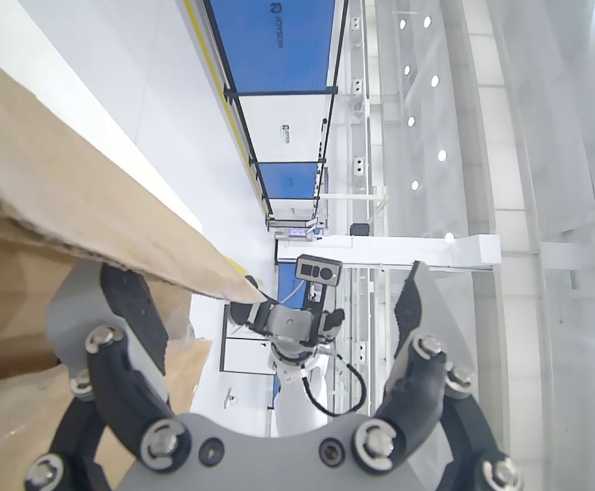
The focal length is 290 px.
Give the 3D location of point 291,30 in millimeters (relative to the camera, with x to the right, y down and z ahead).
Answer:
(-46, -1731, 2278)

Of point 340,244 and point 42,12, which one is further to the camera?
point 340,244

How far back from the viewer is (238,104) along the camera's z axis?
3.09 meters

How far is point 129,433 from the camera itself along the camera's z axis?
0.06m

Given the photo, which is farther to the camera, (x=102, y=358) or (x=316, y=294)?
(x=316, y=294)

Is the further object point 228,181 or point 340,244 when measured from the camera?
point 340,244

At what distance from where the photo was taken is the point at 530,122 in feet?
14.71

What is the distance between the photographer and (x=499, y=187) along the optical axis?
183.36 inches

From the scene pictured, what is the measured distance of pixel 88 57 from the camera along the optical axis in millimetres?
1084

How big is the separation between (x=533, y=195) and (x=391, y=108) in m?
3.38

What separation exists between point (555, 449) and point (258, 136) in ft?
20.25

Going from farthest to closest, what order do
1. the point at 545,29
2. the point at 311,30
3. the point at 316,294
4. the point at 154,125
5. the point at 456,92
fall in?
the point at 456,92 → the point at 545,29 → the point at 311,30 → the point at 154,125 → the point at 316,294

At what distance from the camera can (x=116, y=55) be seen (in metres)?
1.25

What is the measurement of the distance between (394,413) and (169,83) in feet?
7.25

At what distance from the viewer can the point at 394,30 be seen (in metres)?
6.50

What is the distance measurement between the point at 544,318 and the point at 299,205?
14.160ft

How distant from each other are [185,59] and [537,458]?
264.97 inches

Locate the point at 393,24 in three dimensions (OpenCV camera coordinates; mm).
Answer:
(2144, -4968, 6495)

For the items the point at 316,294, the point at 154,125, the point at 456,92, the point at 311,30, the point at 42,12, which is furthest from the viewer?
the point at 456,92

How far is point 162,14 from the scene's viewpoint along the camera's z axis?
1.64 metres

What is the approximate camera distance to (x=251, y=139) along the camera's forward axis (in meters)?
3.73

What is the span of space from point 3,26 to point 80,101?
10.5cm

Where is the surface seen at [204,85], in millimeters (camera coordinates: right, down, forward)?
(-790, -1373, 2378)
